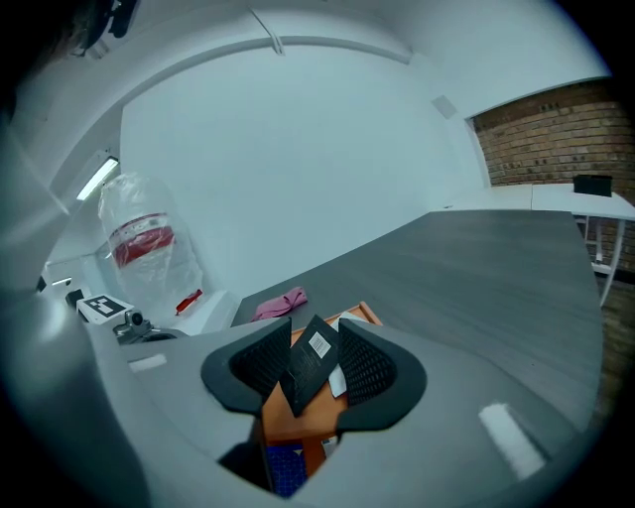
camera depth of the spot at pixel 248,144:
52.6 centimetres
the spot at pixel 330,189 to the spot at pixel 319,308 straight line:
50.4 centimetres
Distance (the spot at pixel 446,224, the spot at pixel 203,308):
97.9 centimetres
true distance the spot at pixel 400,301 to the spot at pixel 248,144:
75.7 centimetres
